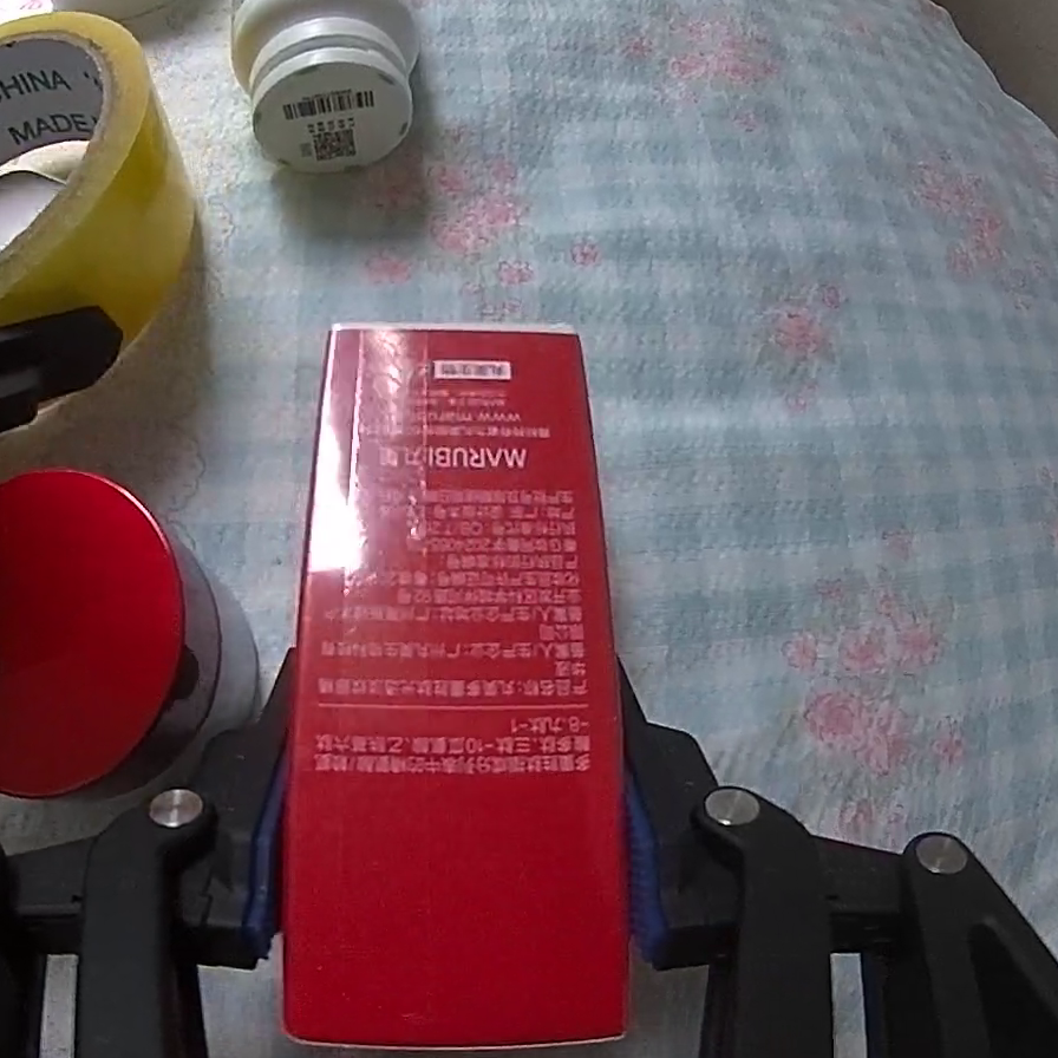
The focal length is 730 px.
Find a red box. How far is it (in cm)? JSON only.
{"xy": [454, 880], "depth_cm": 7.5}
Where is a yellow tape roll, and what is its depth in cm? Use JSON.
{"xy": [33, 80], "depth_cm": 13.6}
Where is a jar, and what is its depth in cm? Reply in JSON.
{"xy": [322, 44], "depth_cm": 14.0}
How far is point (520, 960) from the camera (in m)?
0.070
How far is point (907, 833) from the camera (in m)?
0.115
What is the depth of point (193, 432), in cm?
14.6
